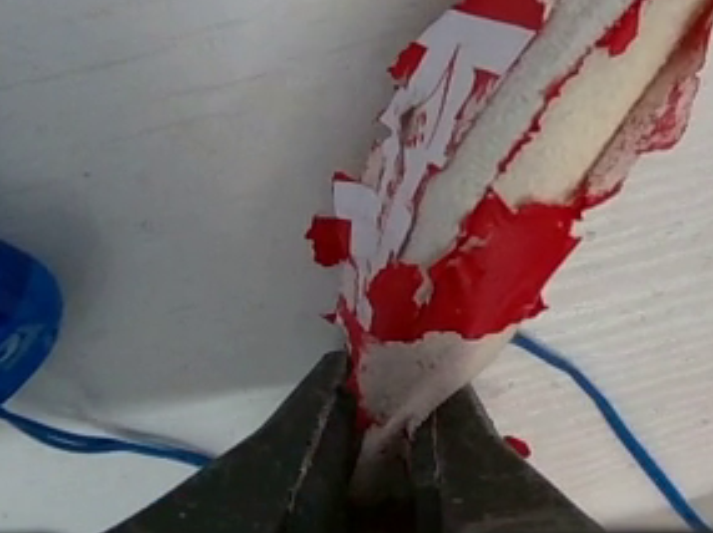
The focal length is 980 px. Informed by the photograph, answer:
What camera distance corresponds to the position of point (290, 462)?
0.101m

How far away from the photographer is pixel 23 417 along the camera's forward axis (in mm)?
147

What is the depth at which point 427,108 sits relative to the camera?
0.353 feet

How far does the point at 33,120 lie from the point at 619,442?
0.116 meters

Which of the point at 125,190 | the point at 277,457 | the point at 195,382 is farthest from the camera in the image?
the point at 195,382

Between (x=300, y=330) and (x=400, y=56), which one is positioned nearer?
(x=400, y=56)

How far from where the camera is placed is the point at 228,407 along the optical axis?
0.505 ft

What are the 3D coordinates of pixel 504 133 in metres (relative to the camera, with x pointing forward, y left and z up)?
(0.100, -0.015, 0.014)

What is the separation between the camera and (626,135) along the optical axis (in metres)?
0.101

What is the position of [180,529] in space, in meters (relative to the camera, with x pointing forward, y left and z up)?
(0.084, 0.015, -0.022)

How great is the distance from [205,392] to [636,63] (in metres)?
0.084

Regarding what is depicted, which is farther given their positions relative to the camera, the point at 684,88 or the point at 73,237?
the point at 73,237

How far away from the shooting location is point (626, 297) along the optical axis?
156 mm

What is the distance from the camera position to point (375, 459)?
0.120 m

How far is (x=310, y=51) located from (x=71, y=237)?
4.0cm

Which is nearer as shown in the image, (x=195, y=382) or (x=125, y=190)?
(x=125, y=190)

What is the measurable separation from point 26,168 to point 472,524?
2.90 inches

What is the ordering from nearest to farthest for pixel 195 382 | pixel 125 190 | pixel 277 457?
pixel 277 457, pixel 125 190, pixel 195 382

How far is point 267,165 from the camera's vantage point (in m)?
0.130

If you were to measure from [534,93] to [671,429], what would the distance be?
0.334 feet

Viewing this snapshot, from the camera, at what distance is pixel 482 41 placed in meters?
0.102

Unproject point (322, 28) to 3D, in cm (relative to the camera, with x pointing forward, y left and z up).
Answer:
(12.0, 0.4, 2.9)
